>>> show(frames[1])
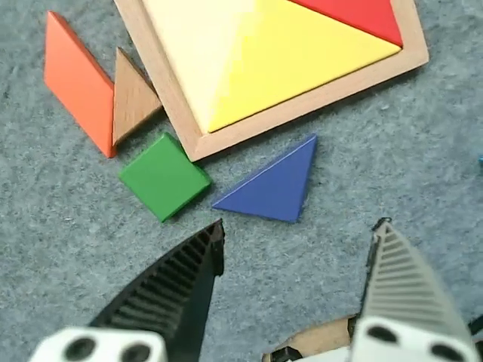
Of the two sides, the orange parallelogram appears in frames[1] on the left.
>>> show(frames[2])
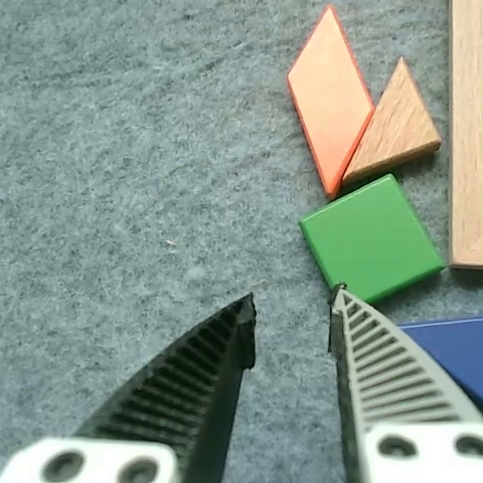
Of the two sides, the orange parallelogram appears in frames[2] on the right.
